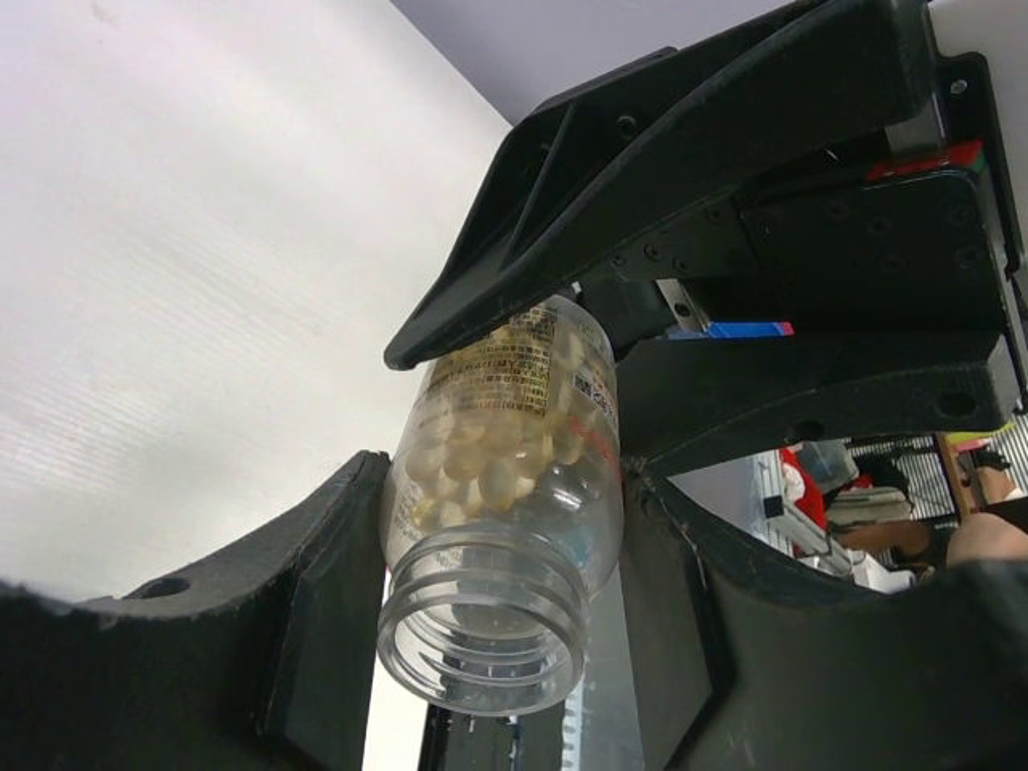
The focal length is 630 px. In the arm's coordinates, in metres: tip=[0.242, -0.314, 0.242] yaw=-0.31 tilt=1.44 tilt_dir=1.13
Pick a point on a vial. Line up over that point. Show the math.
Vial: at (501, 498)
Going straight down, the gripper lands at: (160, 601)
Error right in the picture ≈ -0.023 m (measured in the arm's xy plane; from this camera angle, the point appears right of the landing spot)
Error up in the picture ≈ -0.020 m (measured in the arm's xy plane; from this camera angle, the point appears above the landing spot)
Picture right, in the arm's axes = (cos(yaw), sin(yaw)) = (cos(-0.31), sin(-0.31)) = (0.952, -0.305)
Picture up, in the arm's axes = (-sin(yaw), cos(yaw)) = (0.305, 0.952)
Move = error right × picture right + error up × picture up = -0.023 × (0.952, -0.305) + (-0.020) × (0.305, 0.952) = (-0.028, -0.012) m
Target = tip + move = (0.242, -0.314) + (-0.028, -0.012) = (0.214, -0.326) m
Distance to move = √((-0.028)² + (-0.012)²) = 0.030 m
Lined up to begin with (within 0.02 m)? 0.030 ≥ 0.02, so no
